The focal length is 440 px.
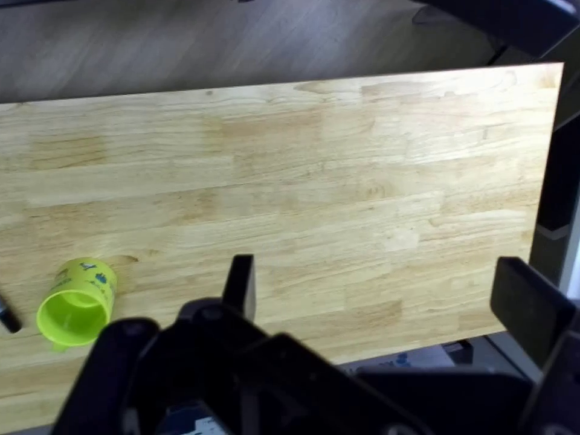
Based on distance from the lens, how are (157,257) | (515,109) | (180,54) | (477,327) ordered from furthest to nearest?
(180,54), (477,327), (515,109), (157,257)

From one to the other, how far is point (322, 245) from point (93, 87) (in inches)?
36.35

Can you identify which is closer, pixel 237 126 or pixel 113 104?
pixel 113 104

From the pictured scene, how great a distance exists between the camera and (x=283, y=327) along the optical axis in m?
0.773

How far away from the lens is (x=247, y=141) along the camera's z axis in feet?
2.089

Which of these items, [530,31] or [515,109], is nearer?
[530,31]

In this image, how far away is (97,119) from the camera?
58.2cm

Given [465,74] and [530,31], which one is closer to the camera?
[530,31]

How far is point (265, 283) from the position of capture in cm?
73.1

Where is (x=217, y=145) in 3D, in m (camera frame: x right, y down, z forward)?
(-0.103, -0.101, 0.630)

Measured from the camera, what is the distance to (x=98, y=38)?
1.234 metres

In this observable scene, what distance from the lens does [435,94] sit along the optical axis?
67.8 centimetres

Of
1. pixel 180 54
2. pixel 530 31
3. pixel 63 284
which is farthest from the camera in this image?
pixel 180 54

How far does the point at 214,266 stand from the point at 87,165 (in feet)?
0.768

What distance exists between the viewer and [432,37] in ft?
4.774

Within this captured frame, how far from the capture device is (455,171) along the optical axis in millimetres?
736

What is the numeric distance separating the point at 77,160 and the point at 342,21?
104.6cm

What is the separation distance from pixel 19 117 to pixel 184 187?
0.221 m

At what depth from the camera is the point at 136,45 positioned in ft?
4.143

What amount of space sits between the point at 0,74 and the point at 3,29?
4.58 inches

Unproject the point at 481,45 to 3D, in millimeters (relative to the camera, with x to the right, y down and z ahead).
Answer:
(649, -582, 1499)

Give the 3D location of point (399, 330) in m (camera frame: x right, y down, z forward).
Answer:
(0.208, 0.214, 0.838)

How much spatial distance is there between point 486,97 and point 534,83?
8.7cm
